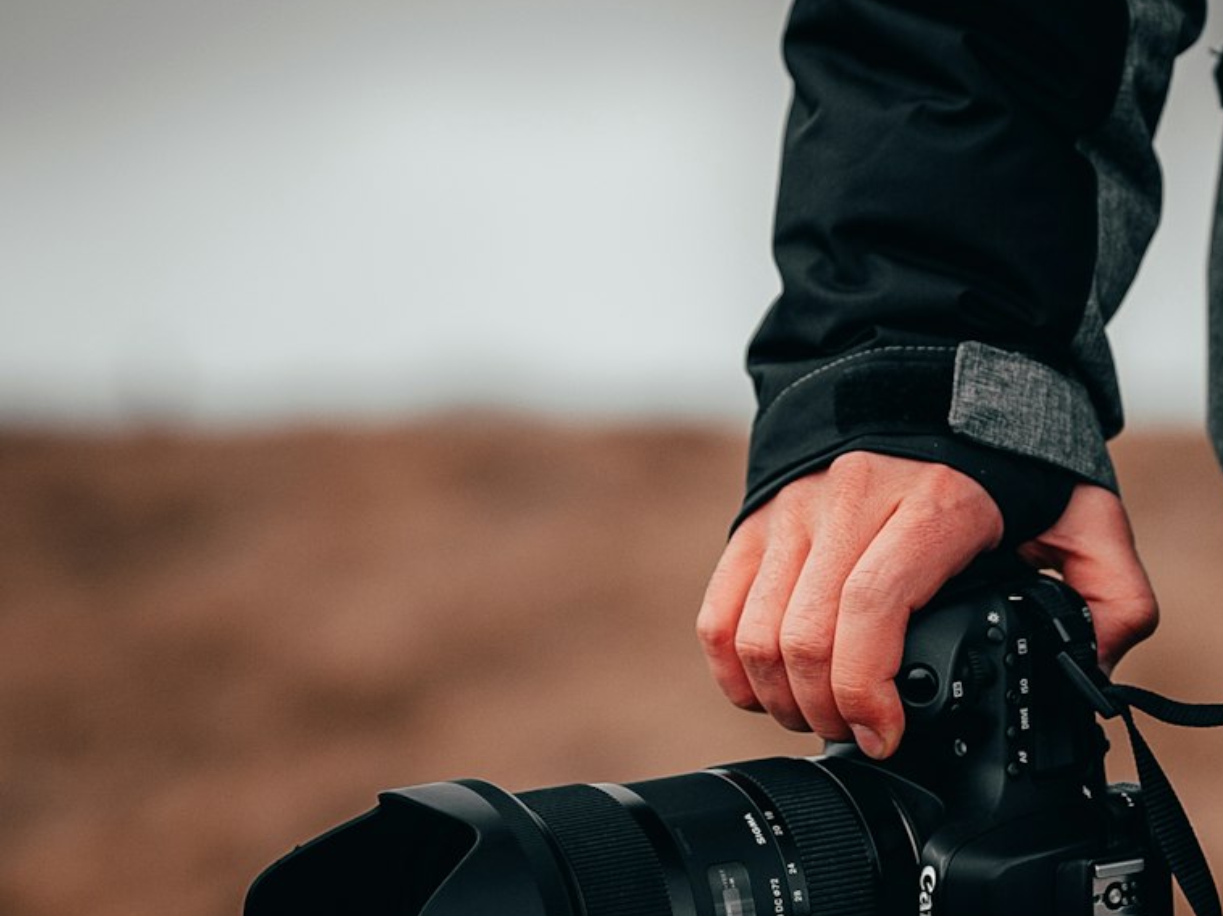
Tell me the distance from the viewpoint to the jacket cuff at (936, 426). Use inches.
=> 30
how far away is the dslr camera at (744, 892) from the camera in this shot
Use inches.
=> 31
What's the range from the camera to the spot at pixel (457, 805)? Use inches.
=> 29
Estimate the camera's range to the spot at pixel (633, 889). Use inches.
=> 30
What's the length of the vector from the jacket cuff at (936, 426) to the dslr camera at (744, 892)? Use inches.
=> 5
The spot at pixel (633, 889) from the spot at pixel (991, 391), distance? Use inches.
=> 7
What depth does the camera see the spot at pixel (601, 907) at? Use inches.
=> 30
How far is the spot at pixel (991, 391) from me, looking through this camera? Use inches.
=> 30
